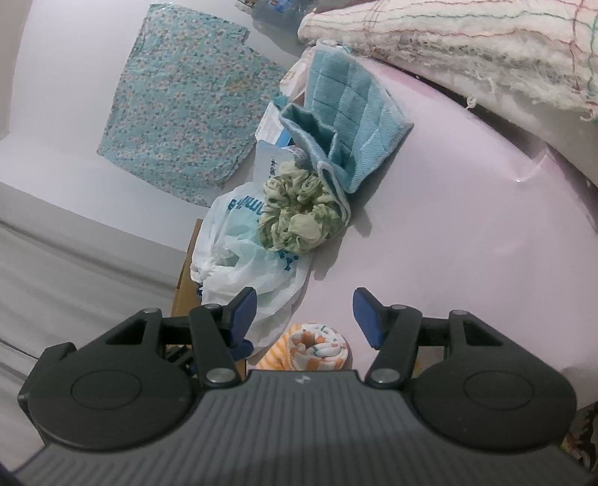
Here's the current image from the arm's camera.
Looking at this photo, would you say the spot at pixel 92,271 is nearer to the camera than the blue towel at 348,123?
no
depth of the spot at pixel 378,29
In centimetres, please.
About 21.4 centimetres.
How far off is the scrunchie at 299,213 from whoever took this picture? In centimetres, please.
Estimated at 23.9 centimetres.
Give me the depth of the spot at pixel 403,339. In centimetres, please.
Close to 7.1 centimetres.
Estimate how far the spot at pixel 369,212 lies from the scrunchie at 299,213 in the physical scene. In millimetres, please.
My estimate is 60 millimetres.
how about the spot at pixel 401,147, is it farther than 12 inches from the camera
no
